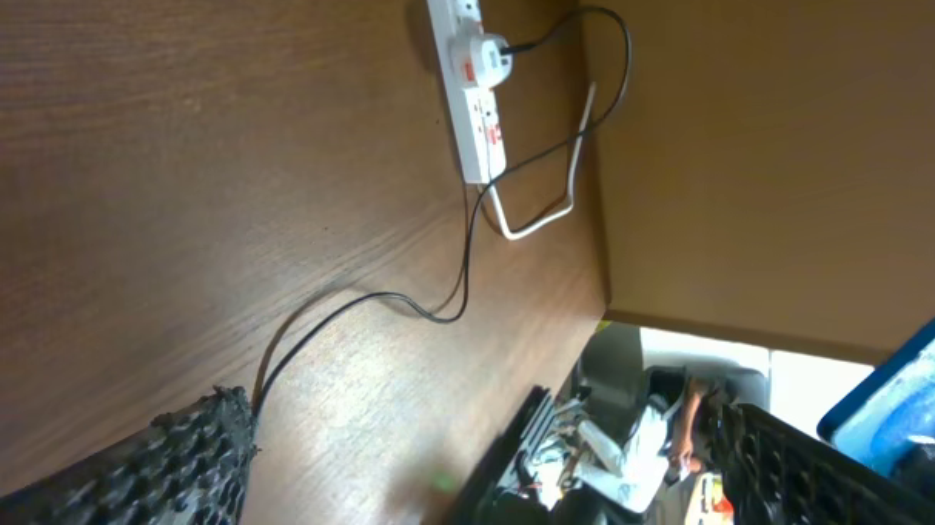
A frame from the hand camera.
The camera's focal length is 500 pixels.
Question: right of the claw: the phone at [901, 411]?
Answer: Yes.

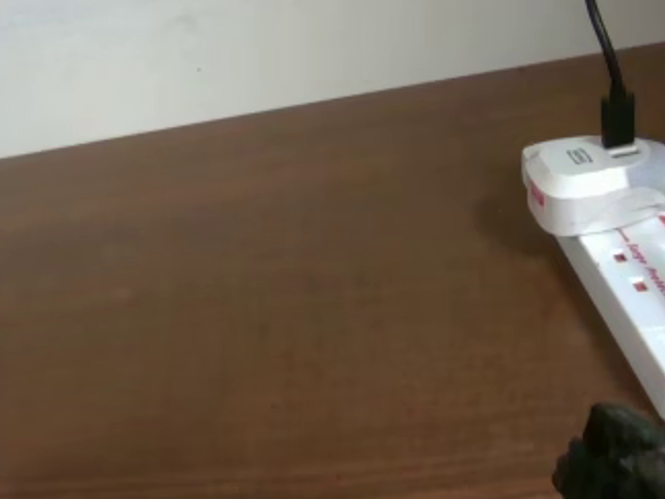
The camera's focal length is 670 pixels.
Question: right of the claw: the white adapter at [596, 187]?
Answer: Yes.

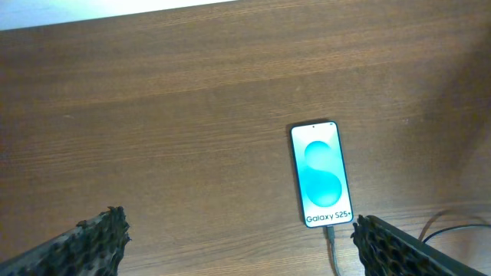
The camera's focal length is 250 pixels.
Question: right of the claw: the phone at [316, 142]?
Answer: Yes.

